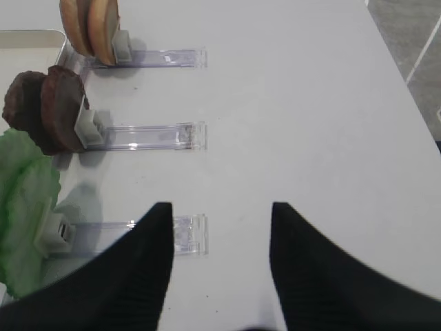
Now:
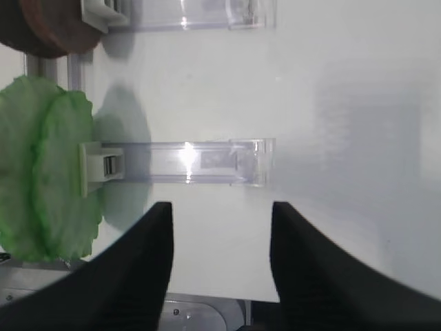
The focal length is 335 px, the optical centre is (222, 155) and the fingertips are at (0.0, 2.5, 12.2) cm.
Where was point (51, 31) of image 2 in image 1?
[55, 119]
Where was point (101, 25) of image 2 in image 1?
[83, 140]
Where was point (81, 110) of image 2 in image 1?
[54, 178]
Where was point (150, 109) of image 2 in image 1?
[107, 199]
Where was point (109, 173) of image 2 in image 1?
[61, 236]
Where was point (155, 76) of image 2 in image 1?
[116, 178]
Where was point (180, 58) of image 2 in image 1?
[137, 166]
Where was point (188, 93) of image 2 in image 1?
[140, 188]
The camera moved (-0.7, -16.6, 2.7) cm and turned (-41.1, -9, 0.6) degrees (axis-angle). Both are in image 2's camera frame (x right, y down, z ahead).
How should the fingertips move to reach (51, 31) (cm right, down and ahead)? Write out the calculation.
Match in image 1: (55, 119)
Lens distortion: small
Without the rotation = (55, 119) rotated by (41.1, 9, -0.6) degrees = (60, -186)
Parallax in y = -186 - 31 = -217 px
Pixels from centre = -186 - 155 = -341 px
Depth = (focal length × move down - pixels from centre × move ahead) / parallax = (335 × (-16.6) - (-341) × 2.7) / (-217) = (-5561 - (-920.7)) / (-217) = -4640.3 / (-217) = 21.4 cm
Right of the camera ≈ -10.8 cm
Down from the camera ≈ -7.8 cm
Offset = (right, down, depth) - fingertips = (-10.8, -7.8, 21.4) - (0.0, 2.5, 12.2) = (-10.8, -10.3, 9.2) cm
Between the fingers? no
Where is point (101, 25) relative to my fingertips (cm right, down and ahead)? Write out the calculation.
Match in image 1: (83, 140)
Lens distortion: small
Without the rotation = (83, 140) rotated by (41.1, 9, -0.6) degrees = (104, -151)
Parallax in y = -151 - 25 = -176 px
Pixels from centre = -151 - 155 = -306 px
Depth = (focal length × move down - pixels from centre × move ahead) / parallax = (335 × (-16.6) - (-306) × 2.7) / (-176) = (-5561 - (-826.2)) / (-176) = -4734.8 / (-176) = 26.9 cm
Right of the camera ≈ -9.6 cm
Down from the camera ≈ -10.3 cm
Offset = (right, down, depth) - fingertips = (-9.6, -10.3, 26.9) - (0.0, 2.5, 12.2) = (-9.6, -12.8, 14.7) cm
Between the fingers? no
